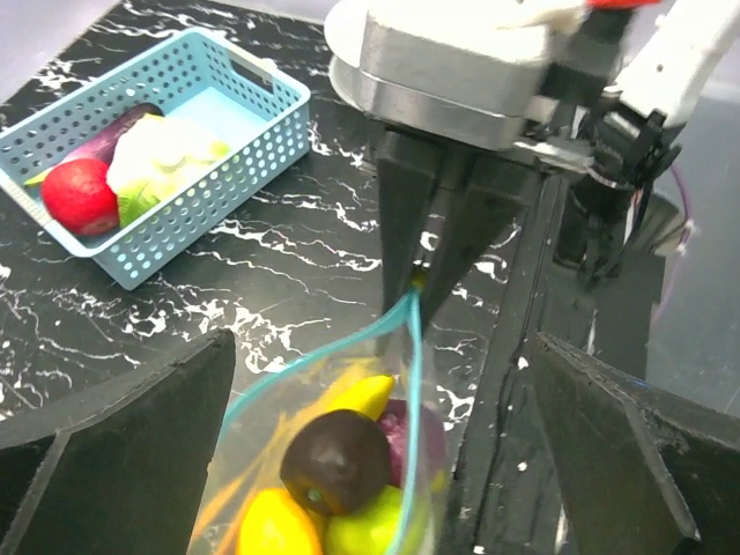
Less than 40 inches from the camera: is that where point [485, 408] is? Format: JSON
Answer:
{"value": true}
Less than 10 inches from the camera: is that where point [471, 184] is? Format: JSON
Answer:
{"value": true}
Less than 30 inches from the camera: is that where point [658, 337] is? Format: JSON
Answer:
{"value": true}
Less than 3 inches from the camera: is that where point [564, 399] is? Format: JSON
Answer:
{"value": false}
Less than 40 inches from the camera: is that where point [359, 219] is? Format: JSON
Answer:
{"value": true}
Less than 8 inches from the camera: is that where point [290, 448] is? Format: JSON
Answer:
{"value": false}
